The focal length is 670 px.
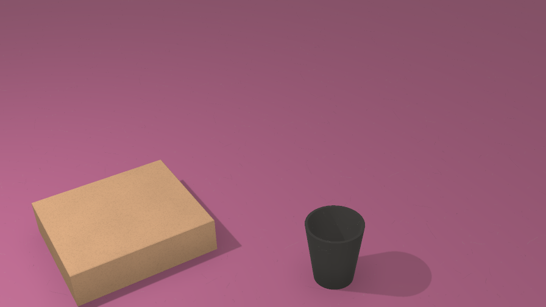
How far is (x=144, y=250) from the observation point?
760mm

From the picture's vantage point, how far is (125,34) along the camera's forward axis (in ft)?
4.576

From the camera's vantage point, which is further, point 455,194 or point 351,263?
point 455,194

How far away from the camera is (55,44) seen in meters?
1.363

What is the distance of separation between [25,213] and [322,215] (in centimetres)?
40.6

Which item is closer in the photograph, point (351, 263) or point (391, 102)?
point (351, 263)

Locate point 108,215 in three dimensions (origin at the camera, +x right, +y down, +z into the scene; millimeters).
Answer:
(-198, 74, 809)

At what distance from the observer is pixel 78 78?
122.7 centimetres

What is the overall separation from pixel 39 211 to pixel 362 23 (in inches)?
32.50

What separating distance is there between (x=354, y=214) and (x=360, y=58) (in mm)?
571

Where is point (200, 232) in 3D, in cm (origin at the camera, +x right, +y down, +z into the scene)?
(-8.5, 9.3, 79.3)

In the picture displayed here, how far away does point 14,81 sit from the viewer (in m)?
1.226

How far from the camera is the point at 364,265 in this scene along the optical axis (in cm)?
78.8

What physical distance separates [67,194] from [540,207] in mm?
604

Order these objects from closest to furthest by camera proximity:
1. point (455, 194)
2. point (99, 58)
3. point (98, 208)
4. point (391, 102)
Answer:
point (98, 208), point (455, 194), point (391, 102), point (99, 58)

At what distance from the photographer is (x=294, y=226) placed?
2.794 feet

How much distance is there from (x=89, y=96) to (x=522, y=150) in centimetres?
71.3

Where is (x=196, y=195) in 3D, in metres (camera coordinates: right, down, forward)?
(-0.104, 0.057, 0.914)

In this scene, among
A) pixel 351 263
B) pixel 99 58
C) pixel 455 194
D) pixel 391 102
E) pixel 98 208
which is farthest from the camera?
pixel 99 58

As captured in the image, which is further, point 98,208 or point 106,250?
point 98,208

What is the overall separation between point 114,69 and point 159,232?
56.3 centimetres

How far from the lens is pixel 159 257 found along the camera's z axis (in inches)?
30.60

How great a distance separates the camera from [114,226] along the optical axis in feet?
2.591
